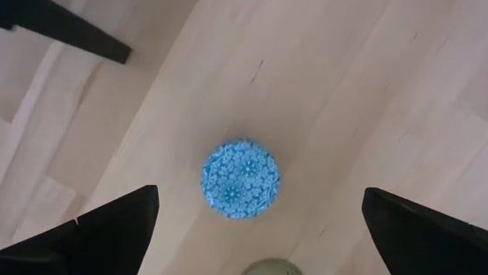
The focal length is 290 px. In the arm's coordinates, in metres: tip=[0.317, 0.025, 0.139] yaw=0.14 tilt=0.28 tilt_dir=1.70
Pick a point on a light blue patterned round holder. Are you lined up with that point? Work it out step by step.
Light blue patterned round holder: pixel (239, 179)
Spot straight below the gripper: (246, 164)
Error right in the image ≈ -0.006 m
Error up in the image ≈ -0.011 m
Image right, in the arm's axes = (cos(yaw), sin(yaw)) = (cos(0.14), sin(0.14)) = (0.990, 0.140)
Image up, in the arm's axes = (-sin(yaw), cos(yaw)) = (-0.140, 0.990)
Move = error right · image right + error up · image up = -0.006 · (0.990, 0.140) + (-0.011) · (-0.140, 0.990) = (-0.004, -0.012) m
Goal = tip + move = (0.317, 0.025) + (-0.004, -0.012) = (0.313, 0.013) m
Length of the move = √((-0.004)² + (-0.012)²) = 0.013 m
Lined up (within 0.02 m)? 0.013 < 0.02, so yes
